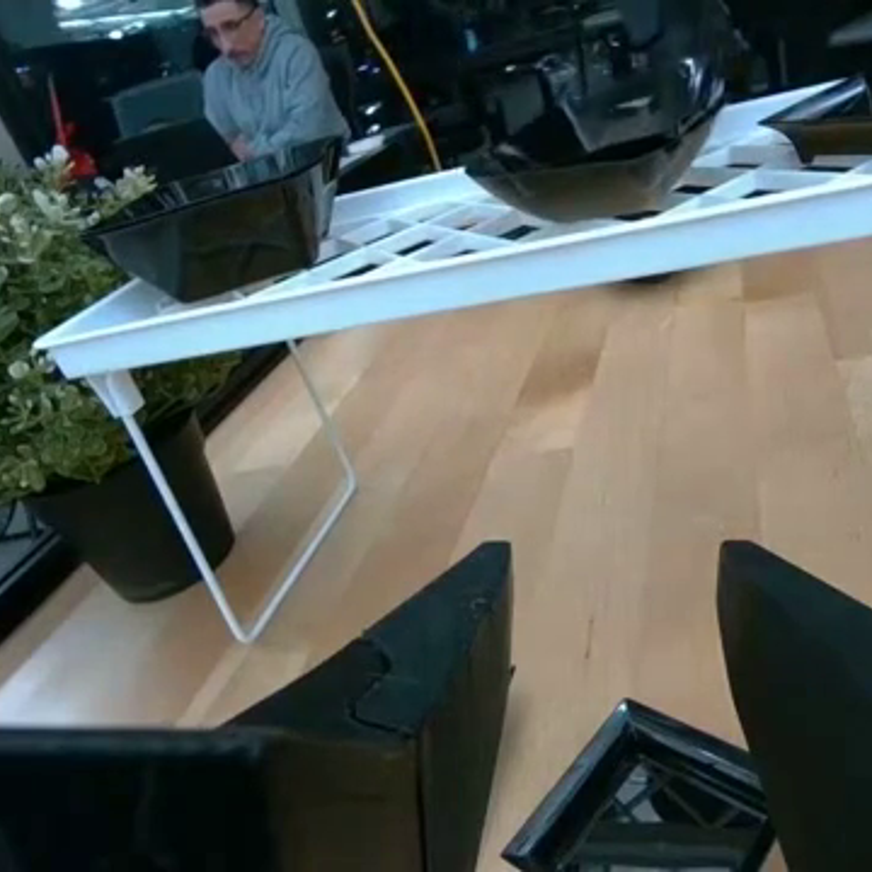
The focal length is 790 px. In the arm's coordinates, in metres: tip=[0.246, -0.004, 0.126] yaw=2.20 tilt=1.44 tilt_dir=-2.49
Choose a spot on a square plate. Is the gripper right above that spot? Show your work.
Square plate: at (657, 800)
Where the gripper would land: below the image
Offset right in the image ≈ -0.006 m
Offset up in the image ≈ 0.065 m
Image right, in the arm's axes = (cos(yaw), sin(yaw)) = (cos(2.20), sin(2.20)) = (-0.589, 0.808)
Image up, in the arm's axes = (-sin(yaw), cos(yaw)) = (-0.808, -0.589)
Move = offset right * image right + offset up * image up = -0.006 * (-0.589, 0.808) + 0.065 * (-0.808, -0.589) = (-0.049, -0.043) m
New position = tip + move = (0.246, -0.004) + (-0.049, -0.043) = (0.197, -0.047) m
Length of the move = sqrt((-0.049)^2 + (-0.043)^2) = 0.065 m
Lined up (within 0.02 m)? 0.065 >= 0.02, so no
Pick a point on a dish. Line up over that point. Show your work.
Dish: at (856, 124)
Where the gripper would land: below the image
Offset right in the image ≈ 0.090 m
Offset up in the image ≈ 0.161 m
Image right, in the arm's axes = (cos(yaw), sin(yaw)) = (cos(2.20), sin(2.20)) = (-0.589, 0.808)
Image up, in the arm's axes = (-sin(yaw), cos(yaw)) = (-0.808, -0.589)
Move = offset right * image right + offset up * image up = 0.090 * (-0.589, 0.808) + 0.161 * (-0.808, -0.589) = (-0.183, -0.022) m
New position = tip + move = (0.246, -0.004) + (-0.183, -0.022) = (0.063, -0.026) m
Length of the move = sqrt((-0.183)^2 + (-0.022)^2) = 0.184 m
Lined up to begin with (within 0.02 m)? 0.184 >= 0.02, so no
